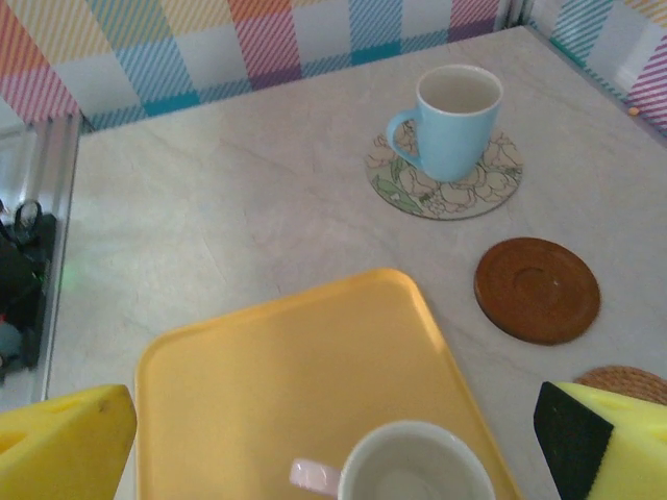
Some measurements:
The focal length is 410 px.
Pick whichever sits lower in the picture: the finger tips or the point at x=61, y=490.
The point at x=61, y=490 is lower in the picture.
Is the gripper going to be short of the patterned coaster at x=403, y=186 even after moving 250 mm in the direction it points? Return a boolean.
True
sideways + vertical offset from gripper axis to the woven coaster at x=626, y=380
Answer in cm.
The sideways and vertical offset from the gripper's axis to the woven coaster at x=626, y=380 is 24.0 cm to the right and 16.7 cm down.
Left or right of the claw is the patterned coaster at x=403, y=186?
Should be right.
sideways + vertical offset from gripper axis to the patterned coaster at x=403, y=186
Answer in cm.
It's 8.3 cm to the right and 7.0 cm down.
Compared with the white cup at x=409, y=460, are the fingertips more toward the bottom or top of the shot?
The fingertips are closer to the top edge than the white cup at x=409, y=460.
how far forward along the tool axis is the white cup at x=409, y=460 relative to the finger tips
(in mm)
122 mm from the fingertips.
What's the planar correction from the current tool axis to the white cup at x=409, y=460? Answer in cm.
In the gripper's own frame, pointing the fingers straight at the white cup at x=409, y=460 calls for a shift of 5.4 cm to the right and 18.3 cm down.
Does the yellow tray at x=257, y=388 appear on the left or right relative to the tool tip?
Pretty sure it's left.
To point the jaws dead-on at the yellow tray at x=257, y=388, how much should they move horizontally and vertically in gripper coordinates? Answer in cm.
The alignment correction needed for the yellow tray at x=257, y=388 in the end effector's frame is 6.4 cm to the left and 19.2 cm down.
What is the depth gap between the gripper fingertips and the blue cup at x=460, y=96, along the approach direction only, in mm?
Around 394 mm forward.
